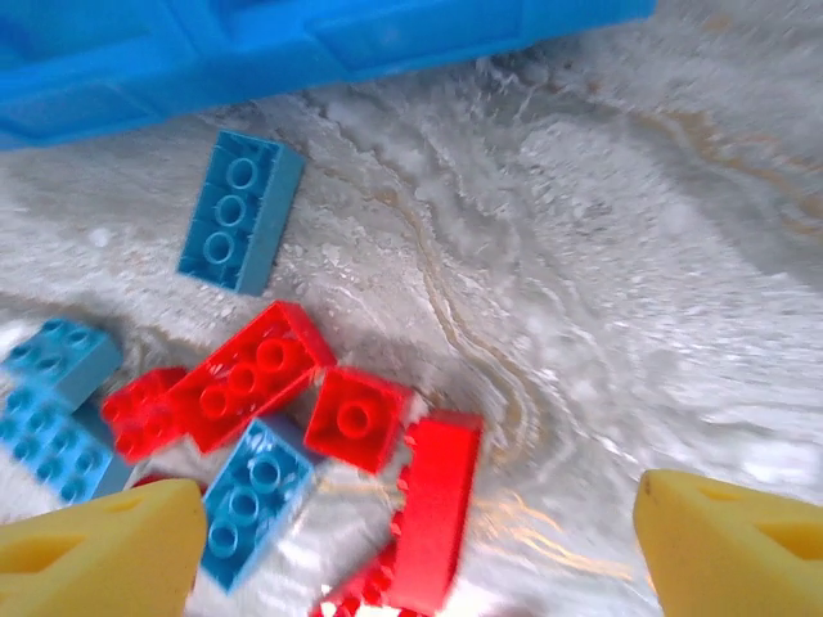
To look directly at the light blue brick near (67, 360), should a person facing the camera head-on turn left or right?
1) left
2) right
2
For a grab at the centre of this view, which way should the robot correct to get the blue tray near (90, 67), left or right?
1) left
2) right
1
If a right-to-left scan line sweeps across the photo, does it pass the gripper before or after the light blue brick near (67, 360)?
1) after
2) before
2
